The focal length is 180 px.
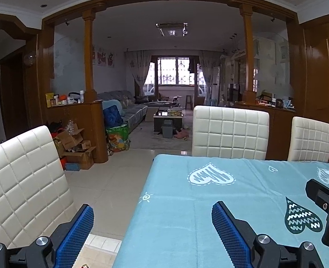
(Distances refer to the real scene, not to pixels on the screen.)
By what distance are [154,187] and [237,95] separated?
13.959 ft

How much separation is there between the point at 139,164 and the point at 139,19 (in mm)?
2887

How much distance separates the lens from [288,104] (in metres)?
1.905

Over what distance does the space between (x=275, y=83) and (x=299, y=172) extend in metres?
2.265

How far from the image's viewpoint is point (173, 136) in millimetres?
3401

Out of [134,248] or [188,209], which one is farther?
[188,209]

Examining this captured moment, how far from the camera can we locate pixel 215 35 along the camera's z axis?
3869 millimetres

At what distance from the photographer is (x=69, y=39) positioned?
2326mm

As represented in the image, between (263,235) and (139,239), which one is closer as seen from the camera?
(263,235)

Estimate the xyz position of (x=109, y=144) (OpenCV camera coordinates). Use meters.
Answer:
(-0.835, 0.152, 2.605)

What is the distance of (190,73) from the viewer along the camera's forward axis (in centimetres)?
511.6

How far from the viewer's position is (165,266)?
249 millimetres

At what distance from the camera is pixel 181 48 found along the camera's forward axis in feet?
16.893

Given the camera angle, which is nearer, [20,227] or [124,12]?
[20,227]

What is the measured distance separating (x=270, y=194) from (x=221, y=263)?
30.5 centimetres

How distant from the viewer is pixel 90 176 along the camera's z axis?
6.380 feet

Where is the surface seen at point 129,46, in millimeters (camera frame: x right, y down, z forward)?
(-1047, -2827, 5032)
